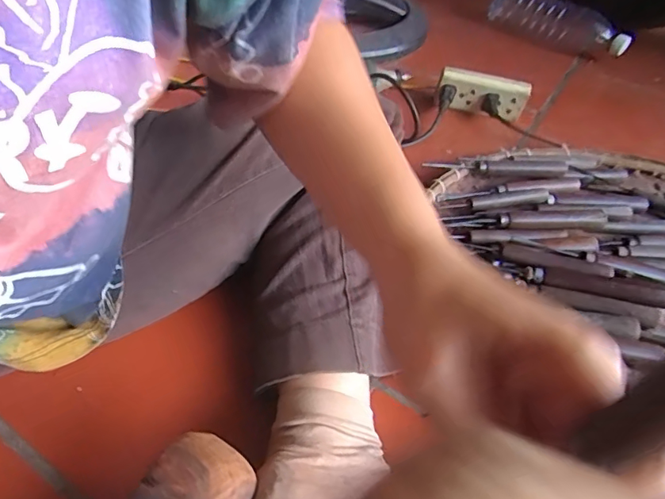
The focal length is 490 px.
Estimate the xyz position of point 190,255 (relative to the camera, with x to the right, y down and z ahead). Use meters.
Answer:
(-0.118, 0.005, 0.385)

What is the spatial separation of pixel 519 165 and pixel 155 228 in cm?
48.9

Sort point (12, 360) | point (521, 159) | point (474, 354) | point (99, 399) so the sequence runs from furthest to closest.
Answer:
point (521, 159) > point (99, 399) > point (12, 360) > point (474, 354)

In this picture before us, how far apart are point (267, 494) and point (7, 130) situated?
22.6 cm

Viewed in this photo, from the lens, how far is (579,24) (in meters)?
1.07

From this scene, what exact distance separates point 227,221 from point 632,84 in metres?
1.05

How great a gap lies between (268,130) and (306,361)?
167 millimetres

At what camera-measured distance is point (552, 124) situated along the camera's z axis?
1096 mm

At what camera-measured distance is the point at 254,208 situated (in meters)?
0.41

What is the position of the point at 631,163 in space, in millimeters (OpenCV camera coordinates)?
(393, -114, 738)

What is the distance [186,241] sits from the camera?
1.248ft

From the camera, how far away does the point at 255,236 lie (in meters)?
0.44

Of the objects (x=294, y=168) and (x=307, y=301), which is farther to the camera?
(x=307, y=301)

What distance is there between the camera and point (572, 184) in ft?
2.21

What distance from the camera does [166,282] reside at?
1.246 ft

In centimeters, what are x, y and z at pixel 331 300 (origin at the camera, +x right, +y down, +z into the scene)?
(-0.3, 4.1, 39.1)

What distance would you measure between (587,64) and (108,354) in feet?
3.40

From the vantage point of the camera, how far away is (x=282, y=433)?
32.2 centimetres

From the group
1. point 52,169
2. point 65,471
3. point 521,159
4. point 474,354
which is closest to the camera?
point 474,354

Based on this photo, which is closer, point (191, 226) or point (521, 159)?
point (191, 226)

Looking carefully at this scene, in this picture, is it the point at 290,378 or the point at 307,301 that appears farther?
the point at 307,301

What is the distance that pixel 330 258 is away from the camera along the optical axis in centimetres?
40.9

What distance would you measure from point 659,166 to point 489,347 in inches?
26.01
